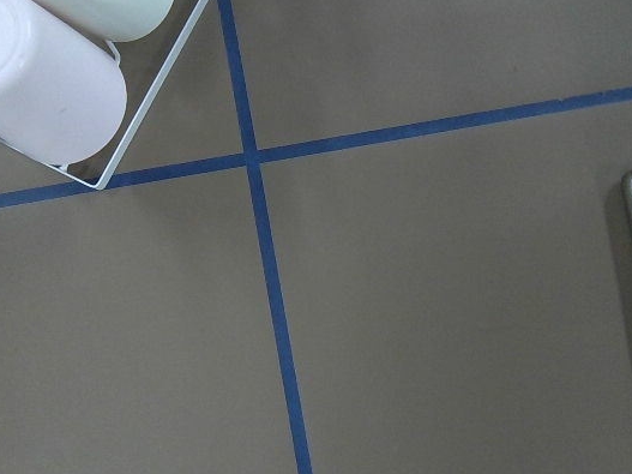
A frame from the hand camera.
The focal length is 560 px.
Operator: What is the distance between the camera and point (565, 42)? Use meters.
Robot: Somewhere near 0.425 meters.
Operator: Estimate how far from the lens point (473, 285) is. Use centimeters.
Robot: That's 41.3 centimeters.
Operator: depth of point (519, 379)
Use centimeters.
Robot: Approximately 41.1 centimeters.
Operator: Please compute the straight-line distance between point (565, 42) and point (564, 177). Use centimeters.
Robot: Roughly 10.2 centimeters.
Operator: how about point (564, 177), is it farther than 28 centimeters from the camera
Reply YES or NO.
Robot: YES.
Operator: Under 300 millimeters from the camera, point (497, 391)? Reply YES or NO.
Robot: NO.
